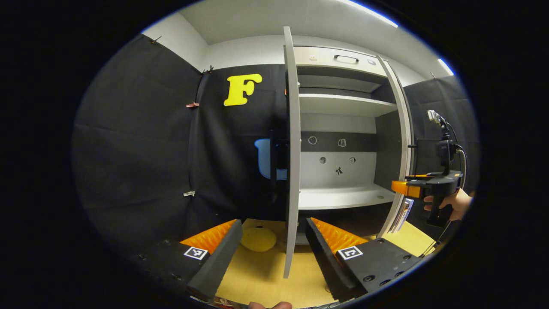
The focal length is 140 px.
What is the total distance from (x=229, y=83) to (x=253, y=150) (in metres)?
0.669

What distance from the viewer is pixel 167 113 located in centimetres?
62.4

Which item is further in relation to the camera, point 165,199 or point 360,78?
point 165,199

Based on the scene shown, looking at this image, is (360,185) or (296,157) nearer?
(296,157)

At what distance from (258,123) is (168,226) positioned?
3.265 ft

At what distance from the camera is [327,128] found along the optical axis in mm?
705

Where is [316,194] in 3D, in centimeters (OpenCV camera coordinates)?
(19.7, 19.8, 58.7)

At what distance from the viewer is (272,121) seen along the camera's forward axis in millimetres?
933

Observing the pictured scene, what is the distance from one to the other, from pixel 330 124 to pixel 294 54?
576mm

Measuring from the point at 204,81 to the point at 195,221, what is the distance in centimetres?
129.7

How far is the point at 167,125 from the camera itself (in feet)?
2.105

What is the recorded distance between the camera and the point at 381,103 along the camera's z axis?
0.409 m

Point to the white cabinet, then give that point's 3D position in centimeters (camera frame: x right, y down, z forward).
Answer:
(343,197), at (30.6, 20.5, 52.5)

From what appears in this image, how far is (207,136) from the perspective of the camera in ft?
3.016

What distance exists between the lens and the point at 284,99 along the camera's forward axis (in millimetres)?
921

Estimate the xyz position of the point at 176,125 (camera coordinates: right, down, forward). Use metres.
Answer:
(-0.641, -0.230, 0.724)

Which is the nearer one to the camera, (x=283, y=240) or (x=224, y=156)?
(x=283, y=240)

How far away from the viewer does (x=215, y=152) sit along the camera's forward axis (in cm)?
93.4

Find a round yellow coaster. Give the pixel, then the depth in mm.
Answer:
[257, 239], 610 mm

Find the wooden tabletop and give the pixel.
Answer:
(257,274)
